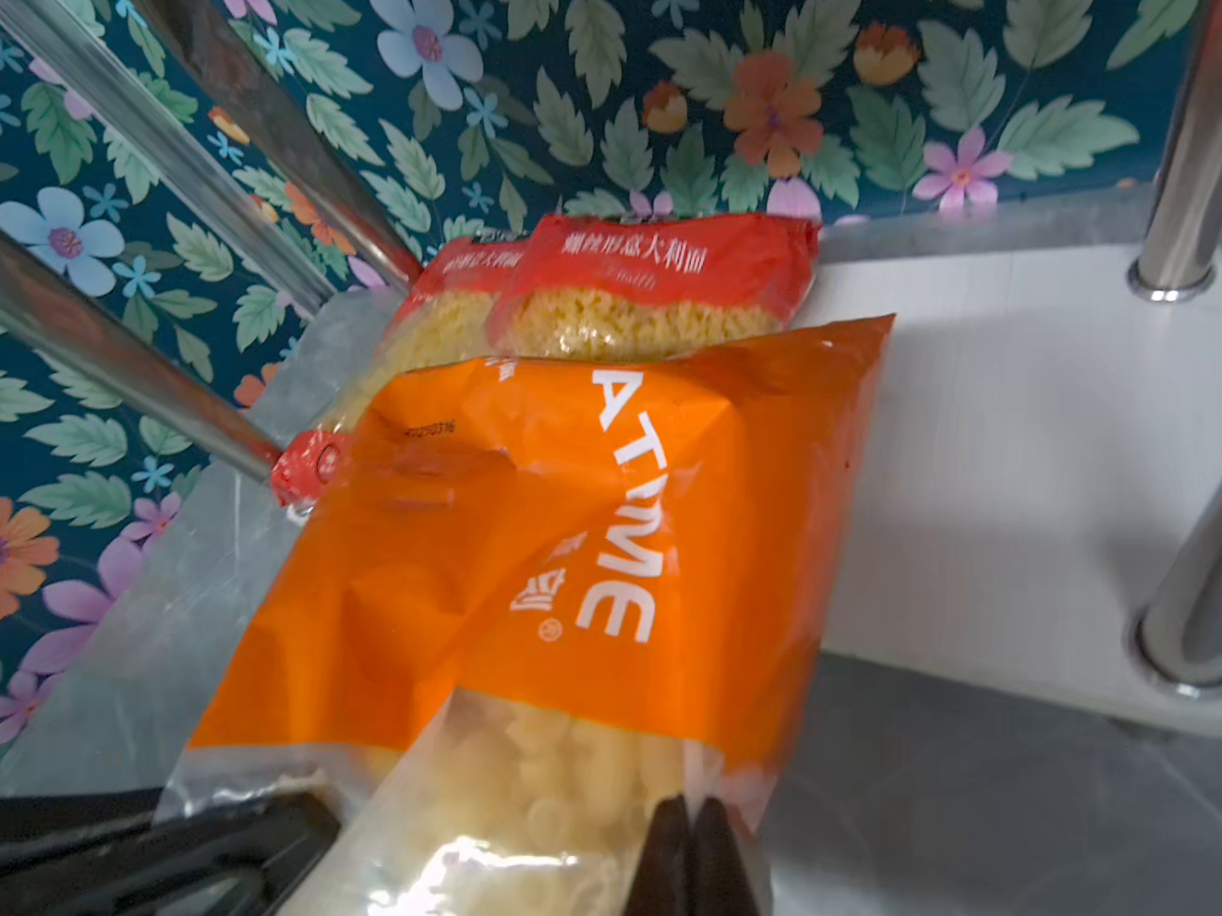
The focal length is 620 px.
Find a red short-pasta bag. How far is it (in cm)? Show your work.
Position in the image: (649, 294)
Opposite edges: (504, 288), (809, 286)
Size in pixels = sqrt((809 - 504)**2 + (288 - 286)**2) = 305 px
Physical size ~ 15.7 cm
Depth = focal length * physical size / size in pixels = 620 * 15.7 / 305 = 31.9 cm
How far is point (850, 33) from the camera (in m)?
0.39
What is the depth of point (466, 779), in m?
0.10
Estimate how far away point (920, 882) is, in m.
0.24
